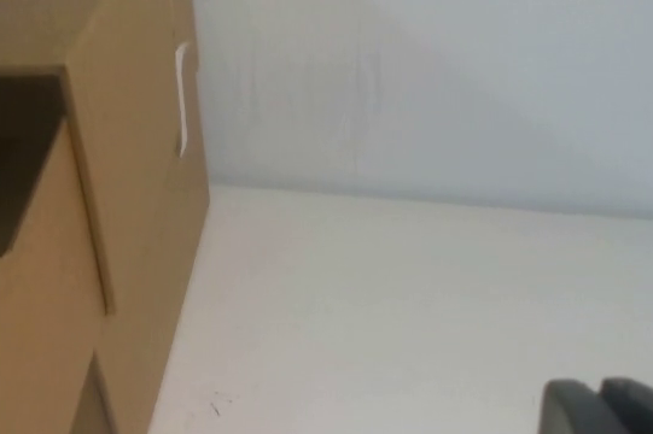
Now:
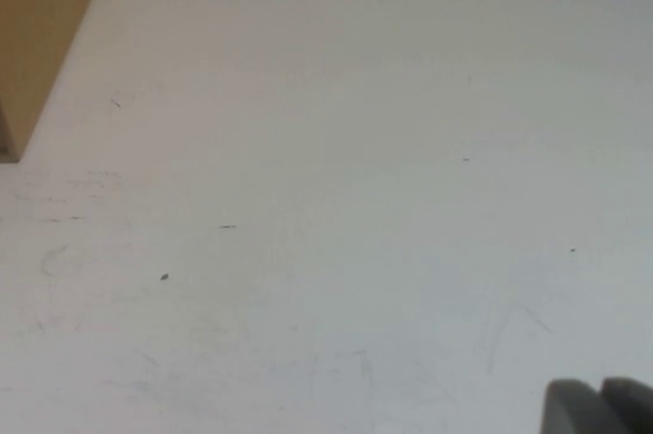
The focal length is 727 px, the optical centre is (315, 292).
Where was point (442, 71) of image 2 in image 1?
[509, 390]
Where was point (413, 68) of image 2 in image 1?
[483, 382]
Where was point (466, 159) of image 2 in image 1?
out of view
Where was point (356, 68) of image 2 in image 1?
[430, 377]
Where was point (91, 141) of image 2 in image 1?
out of view
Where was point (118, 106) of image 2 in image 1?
[217, 414]
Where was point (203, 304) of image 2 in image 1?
out of view
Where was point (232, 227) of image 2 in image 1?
out of view
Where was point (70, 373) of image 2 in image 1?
out of view
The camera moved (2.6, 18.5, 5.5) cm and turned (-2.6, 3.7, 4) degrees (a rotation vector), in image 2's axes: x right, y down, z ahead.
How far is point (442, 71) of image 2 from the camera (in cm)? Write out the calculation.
Match in image 1: (509, 390)
Lens distortion: small
With the camera's turn undone = (509, 390) rotated by (2.6, -3.7, -4) degrees = (464, 344)
Parallax in y = 344 - 71 = 273 px
Pixels from centre = 344 - 292 = 52 px
Depth = (focal length * move down - pixels from centre * move ahead) / parallax = (727 * 18.5 - 52 * 5.5) / 273 = (13449.5 - 286) / 273 = 13163.5 / 273 = 48.2 cm
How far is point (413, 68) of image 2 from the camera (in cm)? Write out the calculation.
Match in image 1: (483, 382)
Lens distortion: small
With the camera's turn undone = (483, 382) rotated by (2.6, -3.7, -4) degrees = (438, 338)
Parallax in y = 338 - 68 = 270 px
Pixels from centre = 338 - 292 = 46 px
Depth = (focal length * move down - pixels from centre * move ahead) / parallax = (727 * 18.5 - 46 * 5.5) / 270 = (13449.5 - 253) / 270 = 13196.5 / 270 = 48.9 cm
